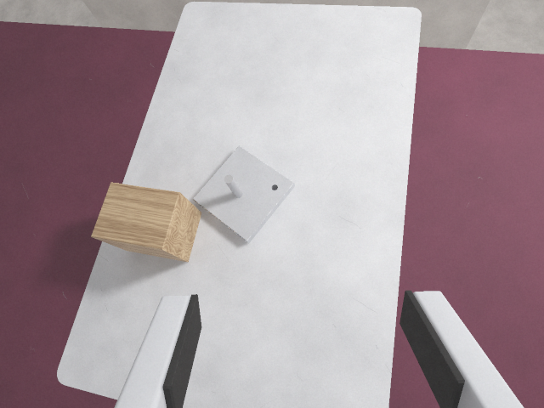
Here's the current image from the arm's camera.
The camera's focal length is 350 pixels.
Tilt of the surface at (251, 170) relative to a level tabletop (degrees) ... 0°
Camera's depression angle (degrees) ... 69°
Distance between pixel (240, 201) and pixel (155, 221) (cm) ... 7 cm
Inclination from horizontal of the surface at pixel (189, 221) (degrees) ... 90°
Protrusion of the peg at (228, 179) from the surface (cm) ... 3 cm
